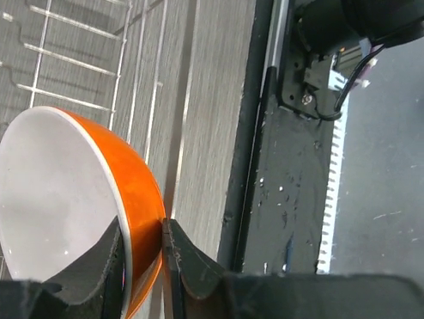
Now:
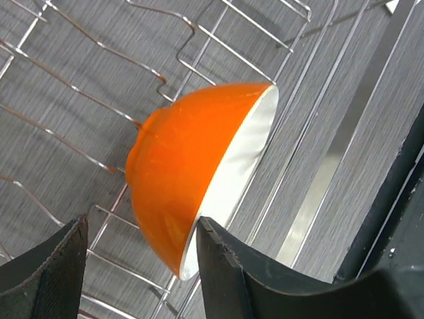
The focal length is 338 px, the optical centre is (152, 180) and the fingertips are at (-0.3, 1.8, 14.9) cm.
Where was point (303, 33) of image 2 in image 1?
[130, 20]
